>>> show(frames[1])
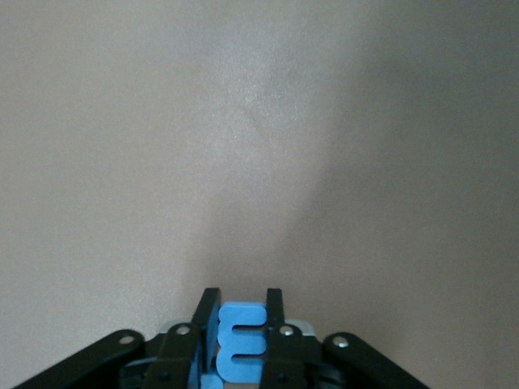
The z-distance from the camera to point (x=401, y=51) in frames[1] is 168 mm.
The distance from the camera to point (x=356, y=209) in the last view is 162 mm.
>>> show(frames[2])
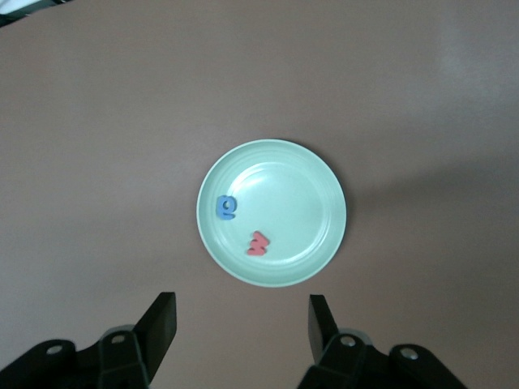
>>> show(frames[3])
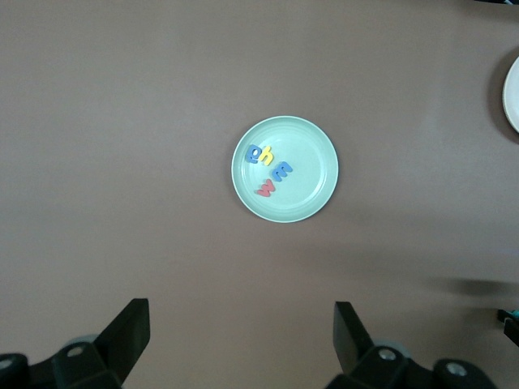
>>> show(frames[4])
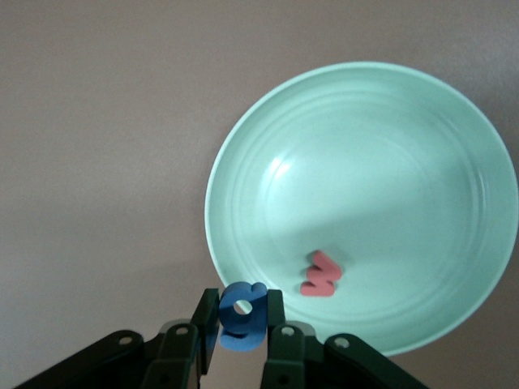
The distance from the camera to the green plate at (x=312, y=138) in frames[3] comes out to 594 mm.
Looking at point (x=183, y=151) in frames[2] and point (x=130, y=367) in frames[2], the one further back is point (x=183, y=151) in frames[2].
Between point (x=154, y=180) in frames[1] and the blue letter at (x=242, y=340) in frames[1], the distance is 91 mm.
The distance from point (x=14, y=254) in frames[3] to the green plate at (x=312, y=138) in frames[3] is 656 mm.
